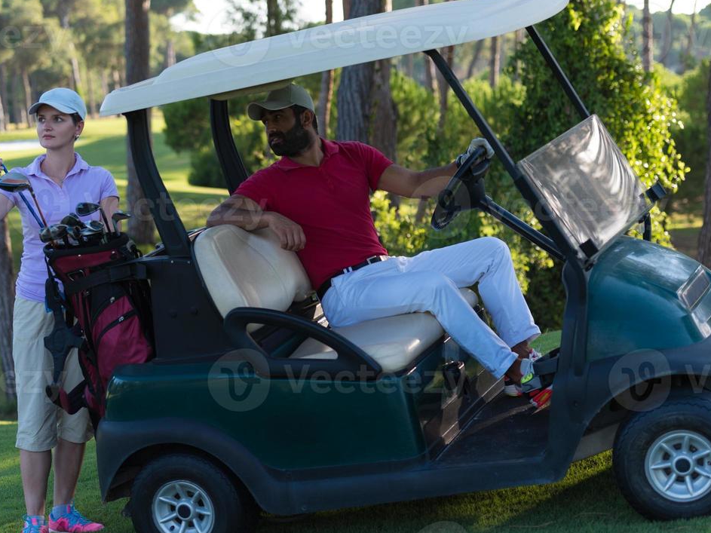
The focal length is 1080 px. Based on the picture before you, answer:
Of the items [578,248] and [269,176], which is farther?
[269,176]

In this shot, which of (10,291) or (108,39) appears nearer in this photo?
(10,291)

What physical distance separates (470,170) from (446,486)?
1.13 metres

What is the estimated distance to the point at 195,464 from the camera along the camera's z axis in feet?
13.4

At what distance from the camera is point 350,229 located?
469cm

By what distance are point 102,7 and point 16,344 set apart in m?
77.3

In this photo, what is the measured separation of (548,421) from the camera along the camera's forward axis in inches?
157

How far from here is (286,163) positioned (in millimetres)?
4716

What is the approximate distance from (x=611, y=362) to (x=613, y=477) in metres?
0.85

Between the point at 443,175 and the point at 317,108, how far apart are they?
17409mm

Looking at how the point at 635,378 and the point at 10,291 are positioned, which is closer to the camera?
the point at 635,378

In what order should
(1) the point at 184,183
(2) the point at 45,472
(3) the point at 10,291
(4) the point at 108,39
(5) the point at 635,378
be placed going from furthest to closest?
(4) the point at 108,39 > (1) the point at 184,183 > (3) the point at 10,291 > (2) the point at 45,472 > (5) the point at 635,378

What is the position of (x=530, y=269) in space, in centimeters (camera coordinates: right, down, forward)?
(197, 3, 1231)

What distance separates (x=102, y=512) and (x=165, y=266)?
1.44m

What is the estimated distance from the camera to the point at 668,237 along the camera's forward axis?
36.9 feet

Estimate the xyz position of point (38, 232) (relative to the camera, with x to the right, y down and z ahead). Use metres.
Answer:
(-1.28, -0.14, 4.28)

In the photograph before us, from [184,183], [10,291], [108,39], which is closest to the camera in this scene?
[10,291]

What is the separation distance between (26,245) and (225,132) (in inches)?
50.0

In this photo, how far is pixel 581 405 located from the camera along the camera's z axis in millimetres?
3764

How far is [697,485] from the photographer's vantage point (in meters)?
3.82

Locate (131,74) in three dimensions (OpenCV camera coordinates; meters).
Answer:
(-3.68, -3.16, 17.47)

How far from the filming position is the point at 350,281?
4.48m

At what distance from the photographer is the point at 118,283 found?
416cm
